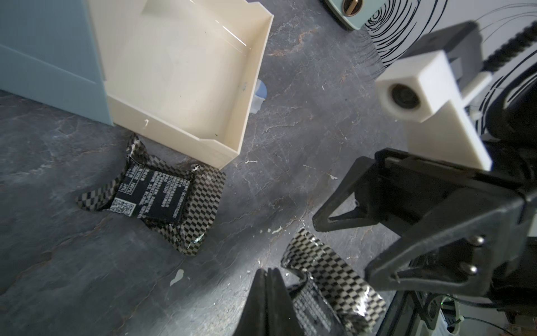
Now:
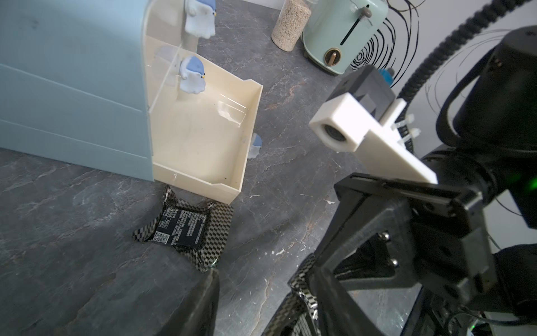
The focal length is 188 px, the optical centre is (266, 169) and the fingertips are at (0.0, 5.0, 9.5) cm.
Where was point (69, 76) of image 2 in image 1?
out of view
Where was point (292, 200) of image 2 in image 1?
[293, 171]
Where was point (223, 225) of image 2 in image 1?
[212, 196]
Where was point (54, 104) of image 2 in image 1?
out of view
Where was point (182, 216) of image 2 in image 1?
[155, 179]
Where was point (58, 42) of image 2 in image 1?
out of view
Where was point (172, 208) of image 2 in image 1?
[141, 167]
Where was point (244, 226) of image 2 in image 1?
[237, 197]
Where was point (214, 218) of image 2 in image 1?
[199, 185]
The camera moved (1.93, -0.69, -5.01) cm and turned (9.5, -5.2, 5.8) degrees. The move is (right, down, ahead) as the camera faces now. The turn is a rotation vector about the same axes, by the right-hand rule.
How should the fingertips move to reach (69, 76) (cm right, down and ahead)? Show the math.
In image 1: out of view, so can't triangulate
Depth: about 10.0 cm
Right of the camera: about -10.5 cm
Down from the camera: about -4.7 cm
Offset = (right, down, depth) - fingertips = (-10.5, -4.7, 10.0) - (0.0, 5.0, 9.5) = (-10.5, -9.7, 0.5) cm
Is that point where the fingertips would close? no
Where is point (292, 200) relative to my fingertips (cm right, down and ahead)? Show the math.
In image 1: (293, 171)
Lens distortion: small
Without the rotation = (293, 171) rotated by (-9.5, 5.2, -5.8) degrees = (313, 199)
Shift in x = 313 - 292 = 21 px
Pixels from centre = 313 - 266 = 47 px
Depth = (focal length * move right - pixels from centre * move ahead) / shift = (188 * 1.93 - 47 * (-5.01)) / 21 = (362.84 - (-235.47)) / 21 = 598.31 / 21 = 28.5 cm
Right of the camera: about 3.8 cm
Down from the camera: about 4.4 cm
Offset = (right, down, depth) - fingertips = (3.8, 4.4, 28.5) - (0.0, 5.0, 9.5) = (3.8, -0.6, 19.0) cm
Is that point where the fingertips would close? no
